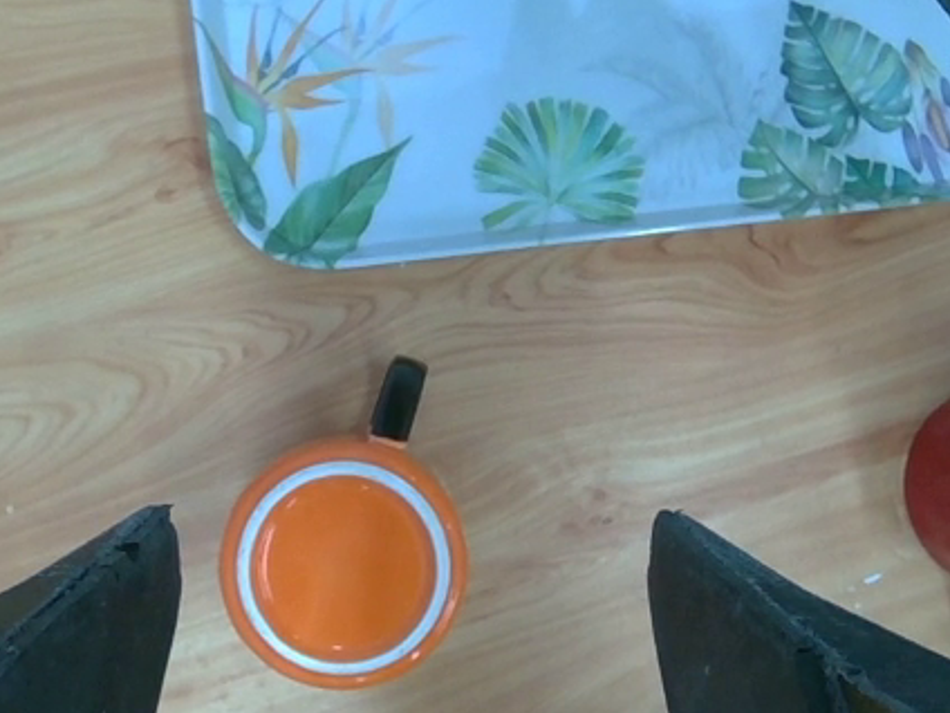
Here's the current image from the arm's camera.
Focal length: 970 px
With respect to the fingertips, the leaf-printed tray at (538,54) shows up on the right side of the frame.
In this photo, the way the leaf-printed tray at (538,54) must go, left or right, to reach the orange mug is left.
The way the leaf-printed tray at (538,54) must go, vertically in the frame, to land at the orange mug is down.
